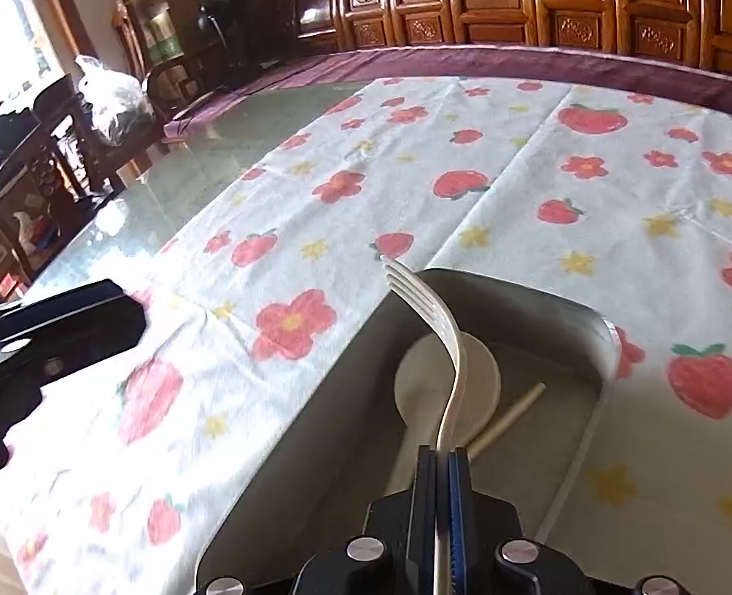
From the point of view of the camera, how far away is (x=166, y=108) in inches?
58.52

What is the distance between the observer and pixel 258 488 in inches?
7.33

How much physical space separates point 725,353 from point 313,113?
634mm

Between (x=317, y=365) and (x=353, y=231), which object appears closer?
(x=317, y=365)

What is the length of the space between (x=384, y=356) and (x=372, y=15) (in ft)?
4.82

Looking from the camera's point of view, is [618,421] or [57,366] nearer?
[57,366]

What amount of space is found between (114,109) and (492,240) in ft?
5.91

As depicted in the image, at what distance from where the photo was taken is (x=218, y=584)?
0.07 metres

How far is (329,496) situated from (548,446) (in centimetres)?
11.8

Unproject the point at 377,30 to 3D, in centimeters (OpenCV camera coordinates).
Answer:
(0.1, -91.2, 133.9)

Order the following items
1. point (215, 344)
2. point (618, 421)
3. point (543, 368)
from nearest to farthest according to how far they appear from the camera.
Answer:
point (618, 421) < point (543, 368) < point (215, 344)

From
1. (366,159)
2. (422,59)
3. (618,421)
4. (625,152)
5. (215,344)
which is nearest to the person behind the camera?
(618,421)

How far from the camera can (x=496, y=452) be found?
0.689ft

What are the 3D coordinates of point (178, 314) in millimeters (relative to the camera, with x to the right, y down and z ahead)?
(-173, 12, 388)

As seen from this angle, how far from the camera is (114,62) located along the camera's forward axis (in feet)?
5.14

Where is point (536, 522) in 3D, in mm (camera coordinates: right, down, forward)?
(78, 105, 179)

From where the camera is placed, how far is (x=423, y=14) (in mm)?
1210

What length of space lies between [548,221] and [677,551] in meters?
0.25

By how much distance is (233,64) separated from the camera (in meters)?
1.58

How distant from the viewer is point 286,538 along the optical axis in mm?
201

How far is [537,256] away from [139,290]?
0.40m

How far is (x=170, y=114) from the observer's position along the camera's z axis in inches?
58.96

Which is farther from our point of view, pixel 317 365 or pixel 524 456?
pixel 317 365
